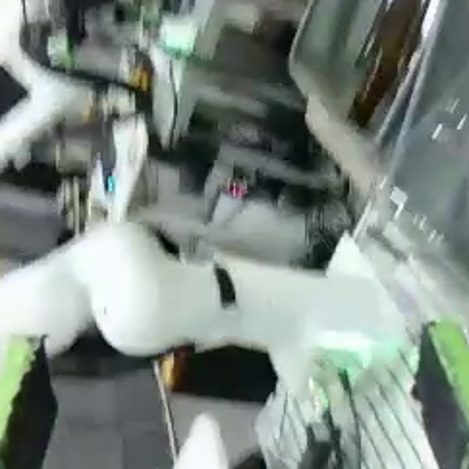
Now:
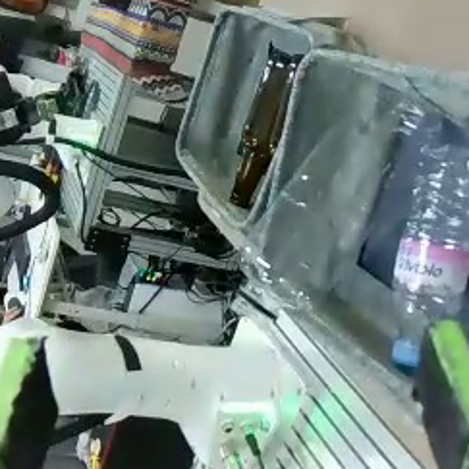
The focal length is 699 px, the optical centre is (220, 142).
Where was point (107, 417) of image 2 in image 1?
[192, 348]
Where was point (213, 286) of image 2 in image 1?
[297, 202]
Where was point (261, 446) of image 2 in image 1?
[353, 384]
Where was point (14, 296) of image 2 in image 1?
[97, 199]
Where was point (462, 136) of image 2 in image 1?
out of view
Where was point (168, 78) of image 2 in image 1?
out of view
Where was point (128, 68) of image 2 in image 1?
out of view
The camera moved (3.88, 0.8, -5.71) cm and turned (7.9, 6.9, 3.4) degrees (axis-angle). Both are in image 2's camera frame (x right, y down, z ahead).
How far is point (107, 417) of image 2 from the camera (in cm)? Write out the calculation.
In image 1: (192, 348)
Lens distortion: too large to triangulate
Estimated depth ≈ 91.0 cm
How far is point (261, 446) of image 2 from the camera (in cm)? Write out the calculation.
In image 1: (353, 384)
Lens distortion: too large to triangulate
Estimated depth ≈ 92.2 cm
